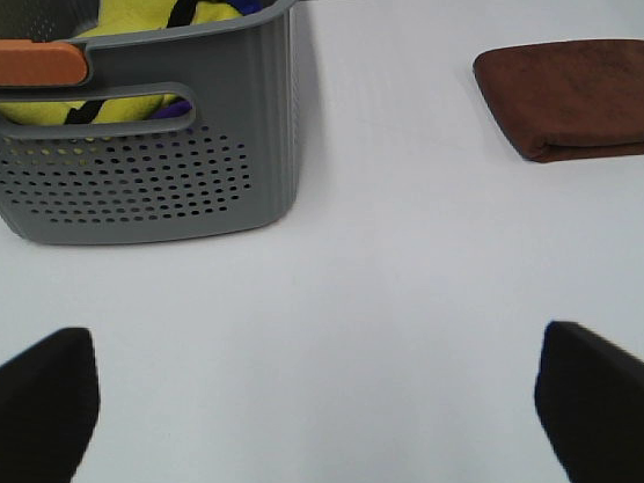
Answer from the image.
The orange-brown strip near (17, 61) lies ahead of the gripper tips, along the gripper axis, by 20 cm.
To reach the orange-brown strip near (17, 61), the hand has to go left.
